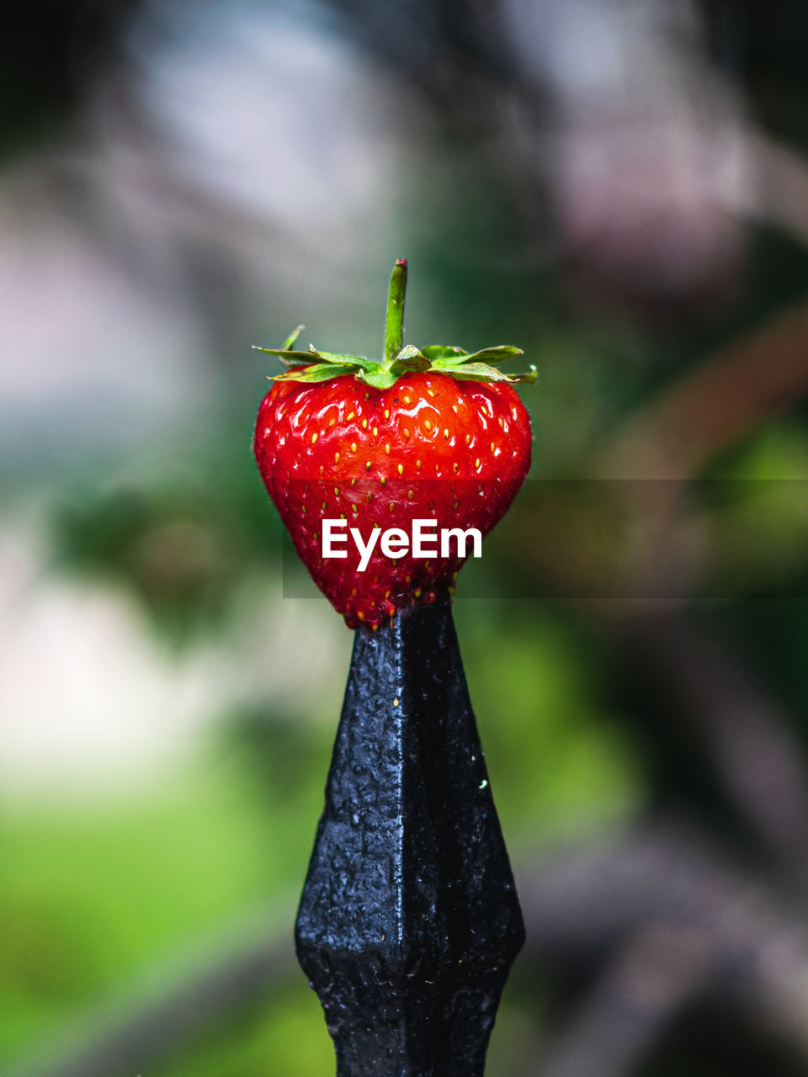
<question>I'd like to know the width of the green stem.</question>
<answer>Just about 2 millimeters.</answer>
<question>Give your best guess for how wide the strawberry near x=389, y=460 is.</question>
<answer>My estimate is 33 millimeters.</answer>
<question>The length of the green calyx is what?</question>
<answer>Roughly 36 millimeters.</answer>
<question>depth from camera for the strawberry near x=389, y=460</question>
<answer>Approximately 180 millimeters.</answer>
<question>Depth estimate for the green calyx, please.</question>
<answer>It's 189 millimeters away.</answer>
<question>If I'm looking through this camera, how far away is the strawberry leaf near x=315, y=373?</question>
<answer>Maybe 190 millimeters.</answer>
